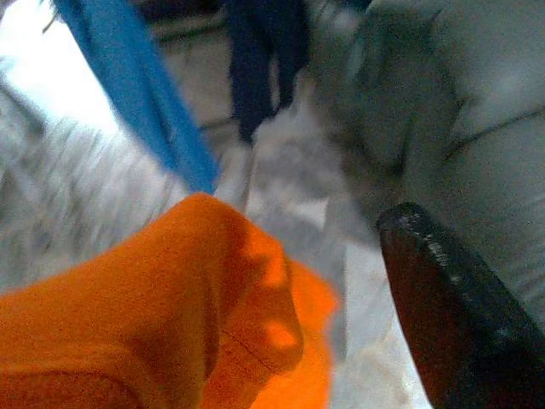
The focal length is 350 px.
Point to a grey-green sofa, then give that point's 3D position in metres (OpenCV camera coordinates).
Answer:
[450,111], at (0.327, -0.166, 0.629)

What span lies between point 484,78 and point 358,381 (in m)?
0.654

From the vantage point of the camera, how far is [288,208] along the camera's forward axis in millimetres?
1033

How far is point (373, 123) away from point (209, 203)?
0.917 metres

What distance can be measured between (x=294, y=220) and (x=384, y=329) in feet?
1.222

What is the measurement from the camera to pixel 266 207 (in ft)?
3.428

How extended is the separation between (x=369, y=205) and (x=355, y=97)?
1.027ft

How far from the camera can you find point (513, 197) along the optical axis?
54.5 cm

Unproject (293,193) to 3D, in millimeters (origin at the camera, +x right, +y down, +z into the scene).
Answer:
(64, -23, 1063)

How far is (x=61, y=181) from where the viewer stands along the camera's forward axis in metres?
1.222

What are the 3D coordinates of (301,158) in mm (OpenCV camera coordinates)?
(97, -141, 1147)

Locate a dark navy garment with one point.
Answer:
(260, 59)

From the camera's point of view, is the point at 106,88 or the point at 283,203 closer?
the point at 106,88

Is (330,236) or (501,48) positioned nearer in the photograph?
(501,48)

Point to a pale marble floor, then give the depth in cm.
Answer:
(289, 182), 109.3 cm

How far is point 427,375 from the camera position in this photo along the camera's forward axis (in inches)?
2.87

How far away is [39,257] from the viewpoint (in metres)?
1.035

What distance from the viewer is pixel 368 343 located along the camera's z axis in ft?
2.646

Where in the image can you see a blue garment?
(140, 84)

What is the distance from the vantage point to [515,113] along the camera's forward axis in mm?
579

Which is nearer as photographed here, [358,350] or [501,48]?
[501,48]
